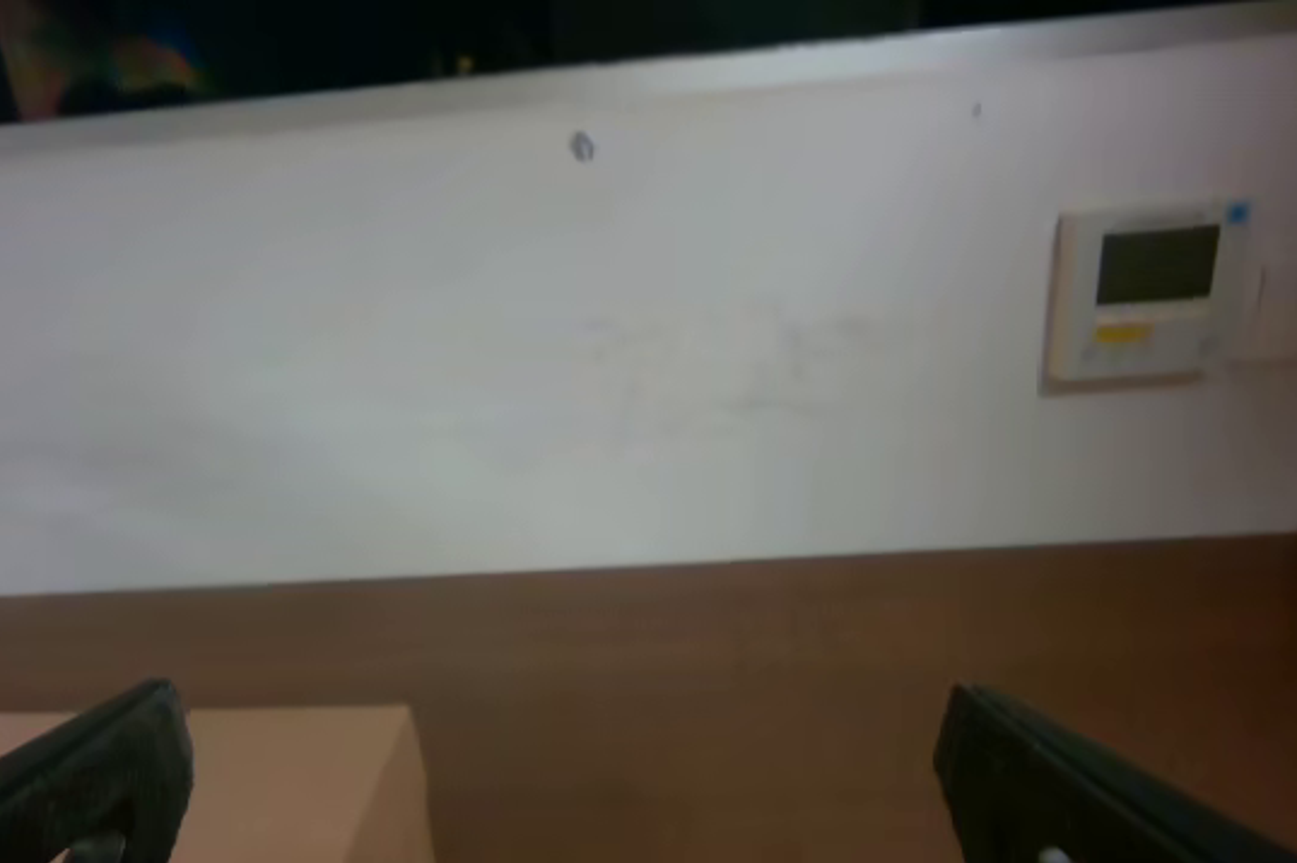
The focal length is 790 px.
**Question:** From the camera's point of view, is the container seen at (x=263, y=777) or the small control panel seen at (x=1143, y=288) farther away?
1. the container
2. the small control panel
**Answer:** 2

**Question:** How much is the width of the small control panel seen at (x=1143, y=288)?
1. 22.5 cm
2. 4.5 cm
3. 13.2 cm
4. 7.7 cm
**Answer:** 3

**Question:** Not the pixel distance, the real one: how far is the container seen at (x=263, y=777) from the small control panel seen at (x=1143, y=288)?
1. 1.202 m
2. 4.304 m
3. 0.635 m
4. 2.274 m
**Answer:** 3

